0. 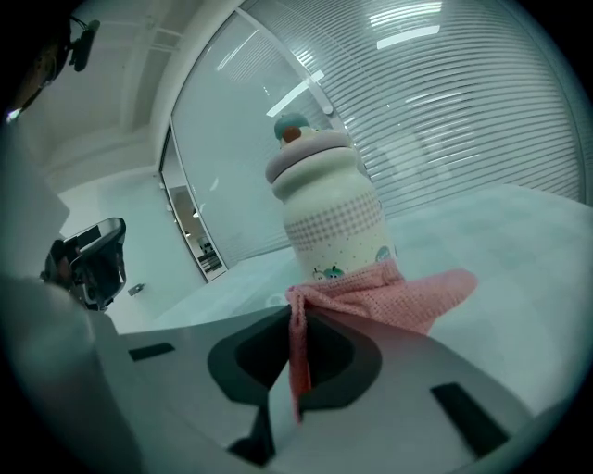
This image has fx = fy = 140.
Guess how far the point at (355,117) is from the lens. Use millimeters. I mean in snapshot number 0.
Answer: Depth: 330 millimetres.
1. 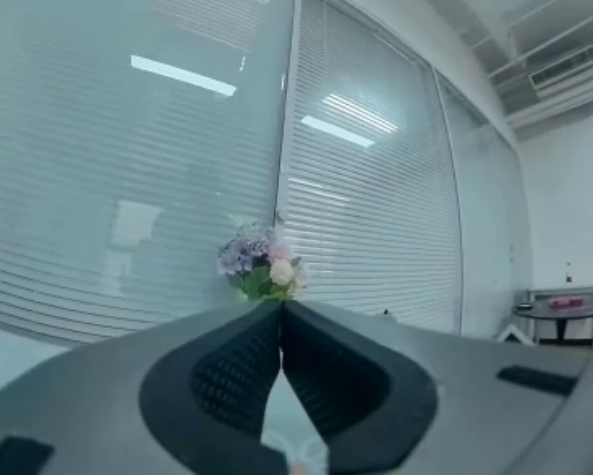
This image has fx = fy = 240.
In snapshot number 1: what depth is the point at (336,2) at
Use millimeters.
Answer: That's 880 millimetres.
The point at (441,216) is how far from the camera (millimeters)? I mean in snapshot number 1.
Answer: About 1149 millimetres from the camera.
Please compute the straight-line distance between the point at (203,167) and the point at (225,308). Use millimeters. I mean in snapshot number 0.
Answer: It comes to 891 millimetres.
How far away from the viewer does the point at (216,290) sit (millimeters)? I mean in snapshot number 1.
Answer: Estimated at 584 millimetres.
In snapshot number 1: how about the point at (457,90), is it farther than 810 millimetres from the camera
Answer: Yep.
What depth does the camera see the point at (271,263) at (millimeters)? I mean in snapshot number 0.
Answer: That's 524 millimetres.
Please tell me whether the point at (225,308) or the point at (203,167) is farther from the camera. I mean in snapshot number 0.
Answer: The more distant is the point at (203,167).
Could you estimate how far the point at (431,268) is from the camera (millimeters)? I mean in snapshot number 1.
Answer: 1070 millimetres.
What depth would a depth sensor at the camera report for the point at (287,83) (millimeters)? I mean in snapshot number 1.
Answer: Depth: 697 millimetres.
